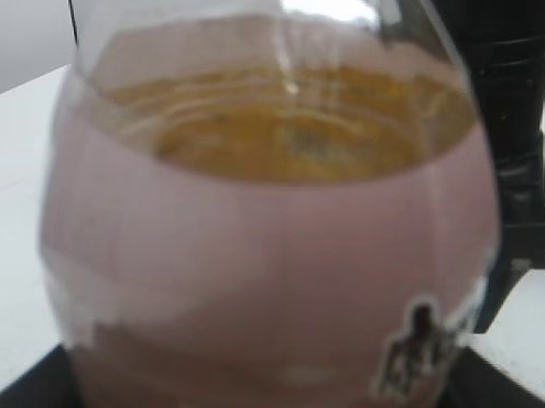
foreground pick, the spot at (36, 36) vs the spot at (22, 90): The spot at (22, 90)
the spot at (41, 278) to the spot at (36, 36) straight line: 38.8 centimeters
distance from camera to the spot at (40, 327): 22.4 centimeters
